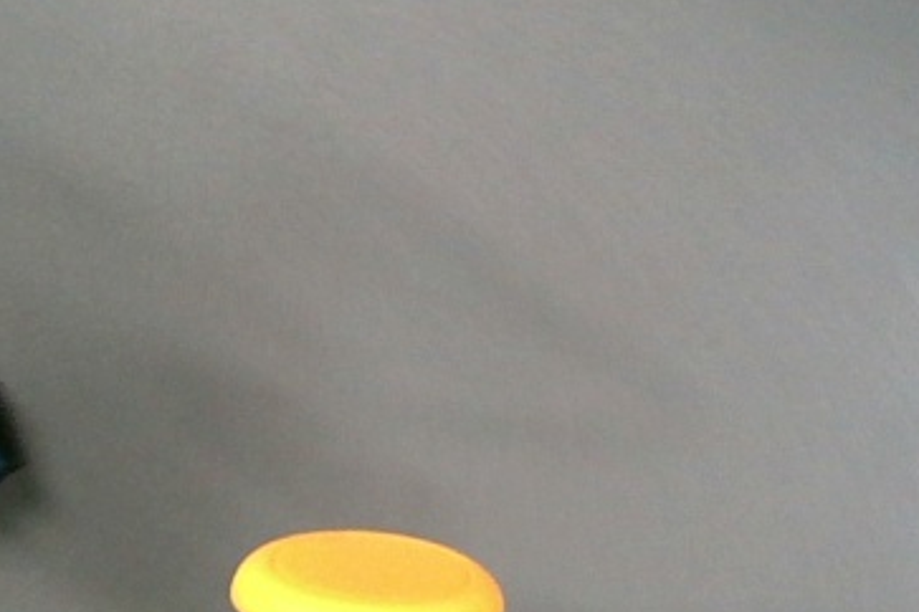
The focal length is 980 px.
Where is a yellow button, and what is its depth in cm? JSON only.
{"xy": [363, 605], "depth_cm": 13.5}
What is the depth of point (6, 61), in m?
0.266
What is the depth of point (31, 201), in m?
0.270
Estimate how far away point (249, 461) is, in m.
0.271
